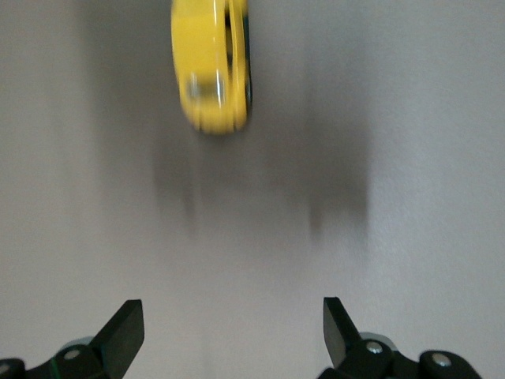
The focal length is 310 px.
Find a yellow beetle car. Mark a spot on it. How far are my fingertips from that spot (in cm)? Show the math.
Where the fingertips would meet: pixel (234, 301), depth ≈ 16.4 cm
Yellow beetle car: pixel (209, 28), depth ≈ 17.5 cm
Ahead = object depth - fingertip depth = 17.5 - 16.4 = 1.1 cm
Right of the fingertips ≈ -1.5 cm
Down from the fingertips ≈ -15.4 cm
Distance = √(ahead² + right² + down²) = √(1.1² + (-1.5)² + (-15.4)²) = 15.5 cm
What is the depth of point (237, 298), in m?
0.243
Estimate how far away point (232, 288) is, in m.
0.243
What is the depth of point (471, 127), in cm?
18.5
